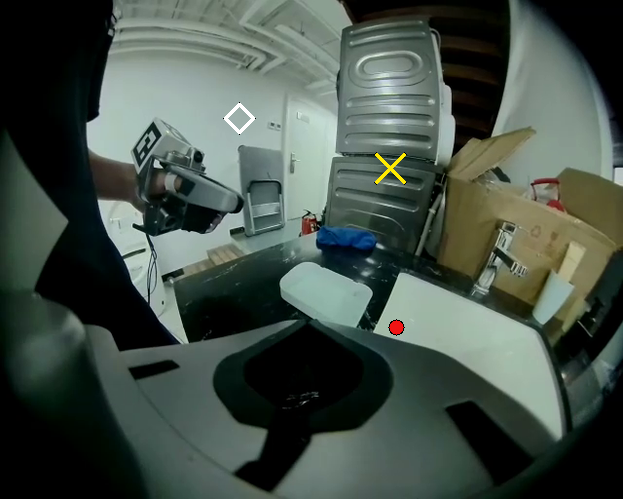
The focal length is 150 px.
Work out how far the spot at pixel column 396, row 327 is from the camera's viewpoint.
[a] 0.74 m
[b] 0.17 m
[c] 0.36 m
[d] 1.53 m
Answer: b
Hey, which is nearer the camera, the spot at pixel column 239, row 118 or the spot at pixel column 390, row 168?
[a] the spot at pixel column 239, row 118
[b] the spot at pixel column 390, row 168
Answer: b
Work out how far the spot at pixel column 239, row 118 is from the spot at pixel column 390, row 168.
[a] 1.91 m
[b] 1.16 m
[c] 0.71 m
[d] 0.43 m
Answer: a
